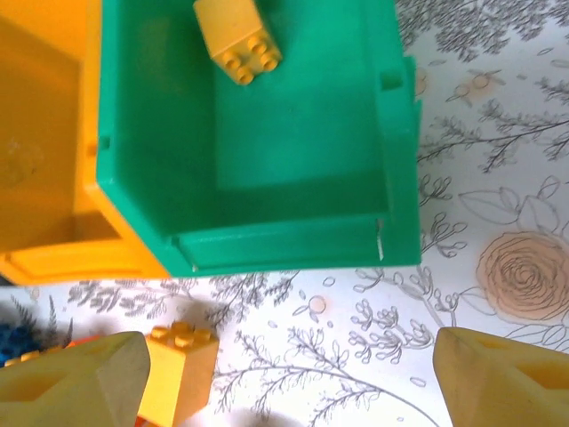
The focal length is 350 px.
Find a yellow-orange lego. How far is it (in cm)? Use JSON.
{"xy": [242, 46], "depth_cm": 18.1}
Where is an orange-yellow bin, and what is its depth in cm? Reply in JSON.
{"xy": [64, 233], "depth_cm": 24.1}
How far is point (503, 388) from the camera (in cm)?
6.6
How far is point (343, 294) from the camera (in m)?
0.178
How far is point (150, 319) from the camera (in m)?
0.219
